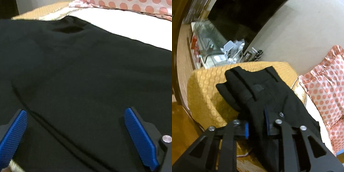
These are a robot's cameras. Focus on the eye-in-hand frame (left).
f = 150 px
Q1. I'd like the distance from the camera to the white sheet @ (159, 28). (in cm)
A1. Approx. 30.0 centimetres

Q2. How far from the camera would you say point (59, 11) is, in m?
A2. Approx. 0.482 metres

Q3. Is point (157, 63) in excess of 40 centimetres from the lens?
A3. No

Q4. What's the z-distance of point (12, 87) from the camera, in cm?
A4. Approx. 16.4 centimetres

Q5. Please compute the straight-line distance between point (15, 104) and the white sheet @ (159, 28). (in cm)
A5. Approx. 33.6 centimetres

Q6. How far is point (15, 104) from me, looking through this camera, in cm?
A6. Approx. 14.6 centimetres

